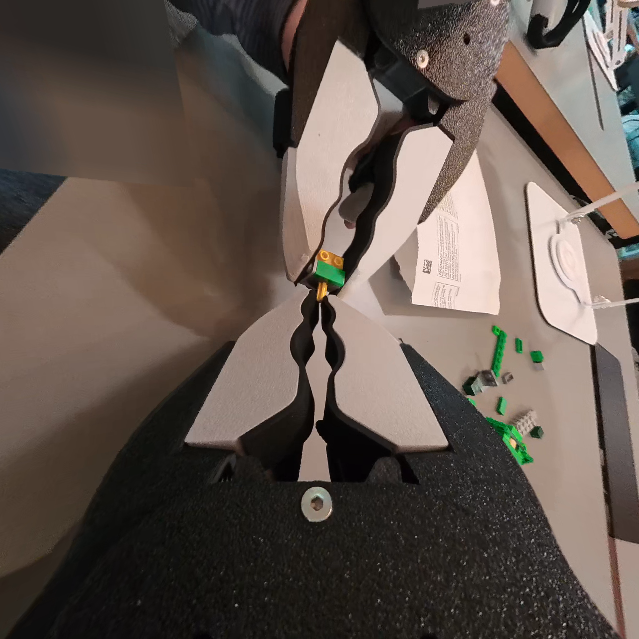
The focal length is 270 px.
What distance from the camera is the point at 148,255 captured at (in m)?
0.141

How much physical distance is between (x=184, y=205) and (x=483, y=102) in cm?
16.3

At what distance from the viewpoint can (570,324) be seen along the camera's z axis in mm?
373

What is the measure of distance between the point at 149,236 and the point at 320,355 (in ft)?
0.392

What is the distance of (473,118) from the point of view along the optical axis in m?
0.128

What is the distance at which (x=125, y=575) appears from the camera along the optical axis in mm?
41

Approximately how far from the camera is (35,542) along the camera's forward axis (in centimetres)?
10.3

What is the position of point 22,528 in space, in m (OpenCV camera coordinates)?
(-0.113, 0.079, 0.102)

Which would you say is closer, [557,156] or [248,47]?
[248,47]

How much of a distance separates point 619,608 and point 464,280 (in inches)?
16.02

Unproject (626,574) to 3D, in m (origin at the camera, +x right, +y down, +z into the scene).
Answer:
(0.362, 0.301, 0.316)

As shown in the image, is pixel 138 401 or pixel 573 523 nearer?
pixel 138 401

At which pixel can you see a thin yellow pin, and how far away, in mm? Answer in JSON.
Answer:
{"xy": [321, 290], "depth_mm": 129}

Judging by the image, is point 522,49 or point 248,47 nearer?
point 248,47

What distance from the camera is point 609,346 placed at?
1.435 ft

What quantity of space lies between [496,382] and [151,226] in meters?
0.295

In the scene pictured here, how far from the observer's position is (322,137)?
10.9cm

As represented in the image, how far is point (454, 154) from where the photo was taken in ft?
0.428
